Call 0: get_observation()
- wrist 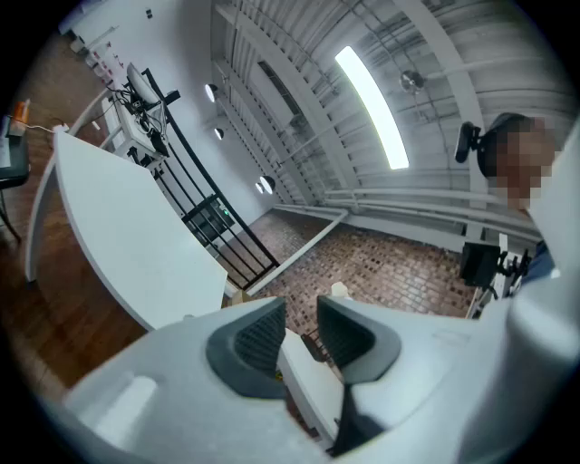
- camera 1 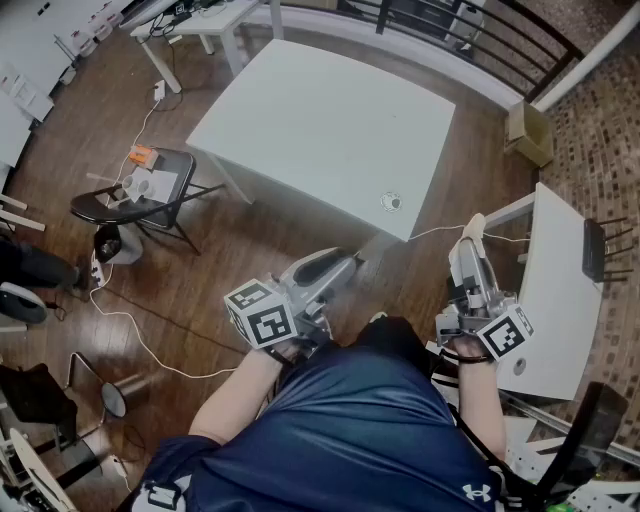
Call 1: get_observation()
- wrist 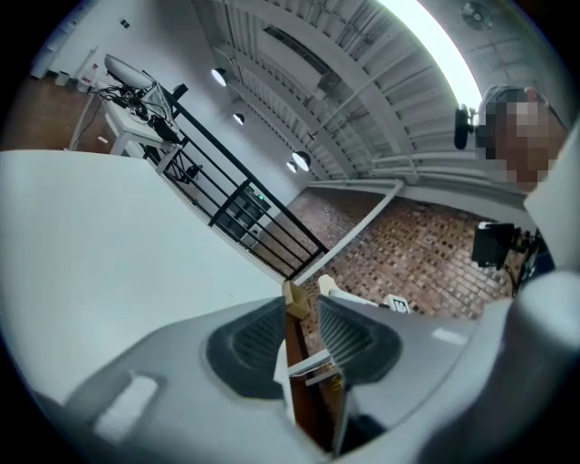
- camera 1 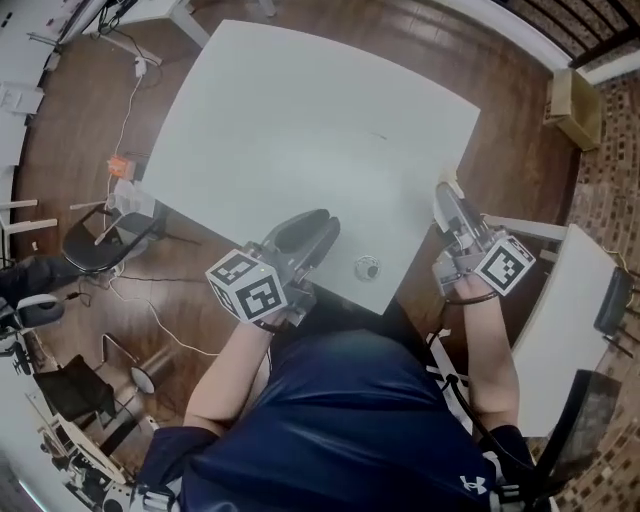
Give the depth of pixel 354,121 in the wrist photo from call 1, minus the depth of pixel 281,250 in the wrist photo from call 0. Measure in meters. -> -0.95
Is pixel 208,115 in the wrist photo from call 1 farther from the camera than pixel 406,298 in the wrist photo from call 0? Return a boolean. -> True
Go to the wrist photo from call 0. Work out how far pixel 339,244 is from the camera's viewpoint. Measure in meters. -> 1.98
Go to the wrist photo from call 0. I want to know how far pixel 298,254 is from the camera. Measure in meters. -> 2.08
